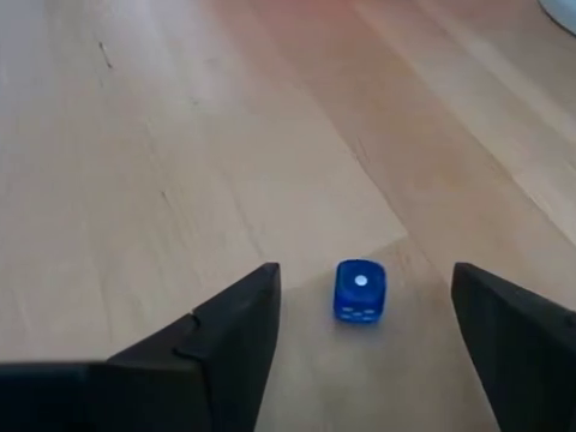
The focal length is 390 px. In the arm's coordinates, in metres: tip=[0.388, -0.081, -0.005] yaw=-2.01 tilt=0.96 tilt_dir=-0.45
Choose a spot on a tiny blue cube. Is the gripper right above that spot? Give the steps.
Tiny blue cube: at (359, 281)
Going straight down, the gripper lands at: (373, 278)
Gap right in the picture ≈ -0.005 m
Gap up in the picture ≈ -0.002 m
Picture right, in the arm's axes = (cos(yaw), sin(yaw)) = (cos(-2.01), sin(-2.01)) = (-0.425, -0.905)
Picture up, in the arm's axes = (-sin(yaw), cos(yaw)) = (0.905, -0.425)
Move = gap right × picture right + gap up × picture up = -0.005 × (-0.425, -0.905) + (-0.002) × (0.905, -0.425) = (0.000, 0.005) m
New position = tip + move = (0.388, -0.081) + (0.000, 0.005) = (0.388, -0.076) m
Length of the move = √(0.000² + 0.005²) = 0.005 m
Lined up (within 0.02 m)? 0.005 < 0.02, so yes
